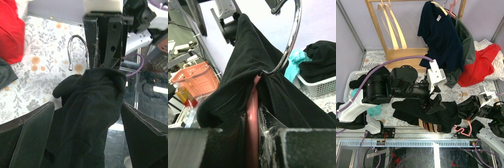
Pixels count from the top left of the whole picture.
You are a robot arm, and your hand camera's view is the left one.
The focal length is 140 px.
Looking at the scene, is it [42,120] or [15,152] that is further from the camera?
[42,120]

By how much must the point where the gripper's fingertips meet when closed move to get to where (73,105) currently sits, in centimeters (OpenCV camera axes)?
(-1.6, 1.2, 5.1)

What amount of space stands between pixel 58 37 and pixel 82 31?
0.133m

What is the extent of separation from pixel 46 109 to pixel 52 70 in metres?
0.535

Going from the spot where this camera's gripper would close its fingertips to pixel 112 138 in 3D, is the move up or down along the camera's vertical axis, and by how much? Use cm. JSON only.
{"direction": "down", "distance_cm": 20.7}

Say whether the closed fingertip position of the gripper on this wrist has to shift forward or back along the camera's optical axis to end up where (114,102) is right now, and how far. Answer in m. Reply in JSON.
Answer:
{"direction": "forward", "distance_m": 0.049}

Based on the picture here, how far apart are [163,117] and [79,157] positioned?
59.7cm

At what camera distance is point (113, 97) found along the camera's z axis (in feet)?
0.660

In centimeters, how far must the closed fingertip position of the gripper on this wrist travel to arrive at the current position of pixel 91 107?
3.1

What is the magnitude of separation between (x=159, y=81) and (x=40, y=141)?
2.284 feet

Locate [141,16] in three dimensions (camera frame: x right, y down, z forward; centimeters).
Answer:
(12.7, -14.9, 29.6)

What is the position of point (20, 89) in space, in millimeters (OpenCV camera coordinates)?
(-273, 23, 594)

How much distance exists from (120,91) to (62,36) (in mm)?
574

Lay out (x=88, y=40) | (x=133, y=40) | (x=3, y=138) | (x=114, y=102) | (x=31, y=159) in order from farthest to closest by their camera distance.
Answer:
(x=133, y=40) → (x=88, y=40) → (x=114, y=102) → (x=31, y=159) → (x=3, y=138)

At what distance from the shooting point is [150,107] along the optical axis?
24.30 inches

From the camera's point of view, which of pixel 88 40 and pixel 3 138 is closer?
pixel 3 138

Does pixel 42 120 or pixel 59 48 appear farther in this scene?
pixel 59 48

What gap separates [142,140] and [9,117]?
58.8 centimetres

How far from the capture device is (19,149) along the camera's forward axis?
0.074m

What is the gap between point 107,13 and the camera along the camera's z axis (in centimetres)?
20.9

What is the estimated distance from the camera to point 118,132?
0.569m

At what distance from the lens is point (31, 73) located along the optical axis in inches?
24.39

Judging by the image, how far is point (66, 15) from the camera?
2.426ft

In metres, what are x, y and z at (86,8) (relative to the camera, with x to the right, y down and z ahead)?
(0.004, -0.118, 0.213)

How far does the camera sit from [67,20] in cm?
73.4

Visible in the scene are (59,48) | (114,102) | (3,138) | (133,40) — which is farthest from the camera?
(59,48)

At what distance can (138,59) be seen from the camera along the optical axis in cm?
69.7
